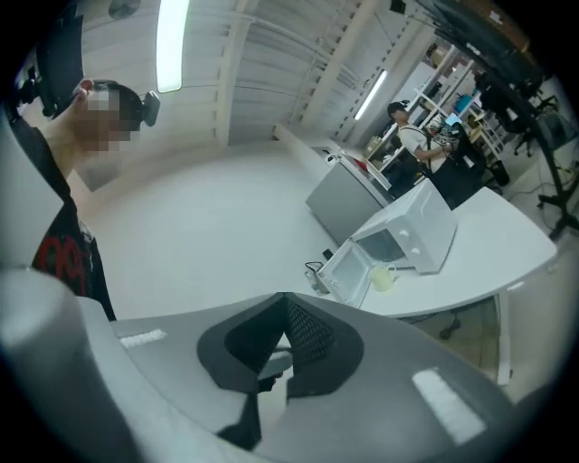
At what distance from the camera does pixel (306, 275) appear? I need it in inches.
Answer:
41.7
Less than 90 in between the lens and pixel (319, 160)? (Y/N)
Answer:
Y
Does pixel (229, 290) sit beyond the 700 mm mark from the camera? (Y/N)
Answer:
Y
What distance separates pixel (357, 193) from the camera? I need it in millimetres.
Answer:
962
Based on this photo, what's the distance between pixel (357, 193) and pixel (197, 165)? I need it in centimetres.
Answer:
166.9
